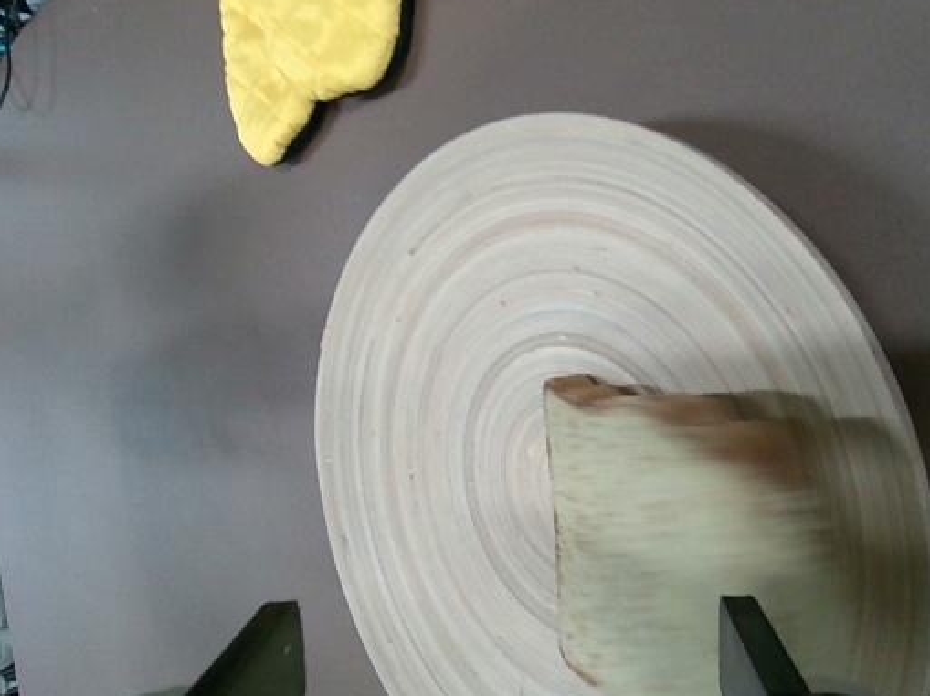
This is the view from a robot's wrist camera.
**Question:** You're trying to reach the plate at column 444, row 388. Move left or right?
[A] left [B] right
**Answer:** A

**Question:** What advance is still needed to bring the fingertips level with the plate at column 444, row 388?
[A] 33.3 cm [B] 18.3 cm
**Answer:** B

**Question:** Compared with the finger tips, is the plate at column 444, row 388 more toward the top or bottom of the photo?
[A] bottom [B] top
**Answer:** B

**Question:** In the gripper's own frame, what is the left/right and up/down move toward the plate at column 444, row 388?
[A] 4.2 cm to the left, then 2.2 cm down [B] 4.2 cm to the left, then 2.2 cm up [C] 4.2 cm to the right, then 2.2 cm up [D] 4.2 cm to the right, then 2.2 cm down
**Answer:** B

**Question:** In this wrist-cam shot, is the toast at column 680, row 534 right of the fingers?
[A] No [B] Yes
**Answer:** B

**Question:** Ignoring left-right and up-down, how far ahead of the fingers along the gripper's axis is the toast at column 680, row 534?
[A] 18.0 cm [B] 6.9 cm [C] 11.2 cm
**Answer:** B

